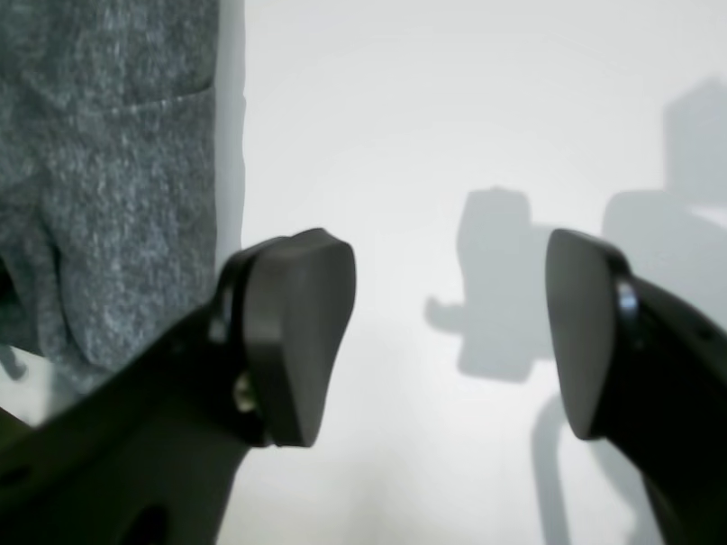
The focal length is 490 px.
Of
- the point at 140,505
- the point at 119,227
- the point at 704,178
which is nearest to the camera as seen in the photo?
the point at 140,505

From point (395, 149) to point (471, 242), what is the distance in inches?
2.21

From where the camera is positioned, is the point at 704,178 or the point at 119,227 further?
the point at 119,227

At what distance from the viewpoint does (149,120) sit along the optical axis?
0.821 ft

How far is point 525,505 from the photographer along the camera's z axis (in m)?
0.20

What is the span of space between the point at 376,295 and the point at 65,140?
16.2cm

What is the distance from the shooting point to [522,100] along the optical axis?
206 millimetres

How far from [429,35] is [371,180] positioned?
70mm

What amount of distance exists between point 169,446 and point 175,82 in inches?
8.87

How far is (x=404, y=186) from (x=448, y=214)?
24 millimetres

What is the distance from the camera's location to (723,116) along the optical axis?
0.17m

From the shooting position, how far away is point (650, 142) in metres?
0.18

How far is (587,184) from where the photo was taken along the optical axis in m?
0.19

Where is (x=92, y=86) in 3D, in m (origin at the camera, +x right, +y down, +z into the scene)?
(-0.122, -0.085, 0.248)

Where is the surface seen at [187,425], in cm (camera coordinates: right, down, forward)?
(-2.3, 2.0, 6.8)

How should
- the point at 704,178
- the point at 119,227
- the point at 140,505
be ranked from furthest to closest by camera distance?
the point at 119,227, the point at 704,178, the point at 140,505

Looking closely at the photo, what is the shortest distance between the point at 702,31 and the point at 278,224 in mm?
201

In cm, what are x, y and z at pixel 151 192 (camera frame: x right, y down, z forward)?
(-9.8, -3.7, 25.1)

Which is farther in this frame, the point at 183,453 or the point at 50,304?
the point at 50,304

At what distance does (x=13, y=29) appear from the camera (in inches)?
10.91

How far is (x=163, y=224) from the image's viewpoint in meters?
0.25

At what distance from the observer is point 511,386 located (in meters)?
0.20
